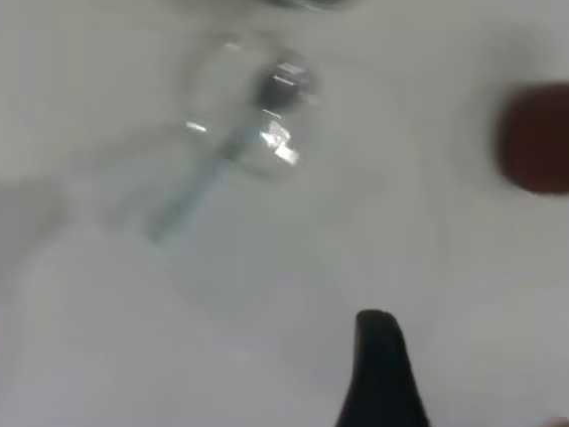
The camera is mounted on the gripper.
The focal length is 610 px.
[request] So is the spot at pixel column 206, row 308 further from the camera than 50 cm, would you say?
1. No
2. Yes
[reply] 1. No
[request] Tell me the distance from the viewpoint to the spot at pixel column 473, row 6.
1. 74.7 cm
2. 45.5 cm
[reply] 2. 45.5 cm
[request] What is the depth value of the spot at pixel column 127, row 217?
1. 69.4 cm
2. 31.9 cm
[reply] 2. 31.9 cm
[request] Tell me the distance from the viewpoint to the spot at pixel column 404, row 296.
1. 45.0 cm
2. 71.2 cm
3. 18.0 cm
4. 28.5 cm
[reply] 1. 45.0 cm
